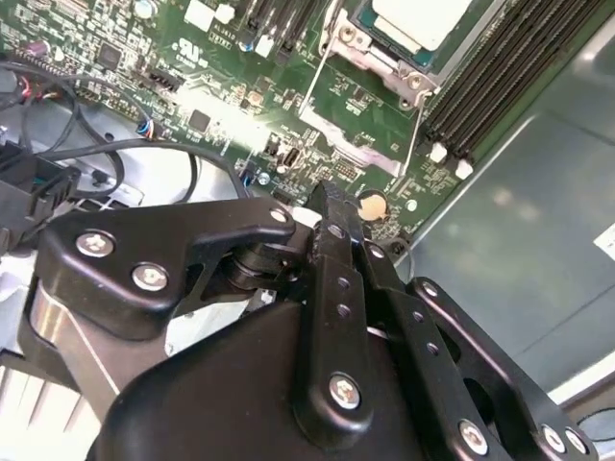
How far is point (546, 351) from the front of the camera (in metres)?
0.143

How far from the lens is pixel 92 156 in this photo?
25.9cm

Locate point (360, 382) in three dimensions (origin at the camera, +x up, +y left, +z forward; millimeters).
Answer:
(-27, -9, 65)

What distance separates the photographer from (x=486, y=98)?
0.716 ft

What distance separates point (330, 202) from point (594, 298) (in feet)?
0.344

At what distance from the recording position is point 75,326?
6.4cm

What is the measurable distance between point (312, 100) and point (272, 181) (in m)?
0.058

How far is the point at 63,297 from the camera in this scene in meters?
0.065

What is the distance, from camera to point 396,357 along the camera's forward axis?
85 millimetres

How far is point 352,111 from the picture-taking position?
22.7cm

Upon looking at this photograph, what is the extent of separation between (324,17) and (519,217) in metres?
0.146

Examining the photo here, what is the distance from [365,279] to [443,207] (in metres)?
0.163

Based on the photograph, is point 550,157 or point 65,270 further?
point 550,157

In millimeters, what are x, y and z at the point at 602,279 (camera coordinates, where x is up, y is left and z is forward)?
(-19, -112, 142)

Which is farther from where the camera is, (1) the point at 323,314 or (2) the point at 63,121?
(2) the point at 63,121

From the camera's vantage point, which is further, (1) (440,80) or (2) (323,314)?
(1) (440,80)

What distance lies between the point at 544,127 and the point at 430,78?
0.068m

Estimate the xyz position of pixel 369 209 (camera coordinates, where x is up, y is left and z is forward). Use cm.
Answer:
(1.3, -4.3, 25.6)

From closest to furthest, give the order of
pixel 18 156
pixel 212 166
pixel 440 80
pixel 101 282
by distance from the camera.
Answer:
pixel 101 282 < pixel 18 156 < pixel 440 80 < pixel 212 166

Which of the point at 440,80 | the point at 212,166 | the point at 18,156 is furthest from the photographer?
the point at 212,166

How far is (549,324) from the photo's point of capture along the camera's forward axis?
0.495 feet

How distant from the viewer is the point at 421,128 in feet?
0.757

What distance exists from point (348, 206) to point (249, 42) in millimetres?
105
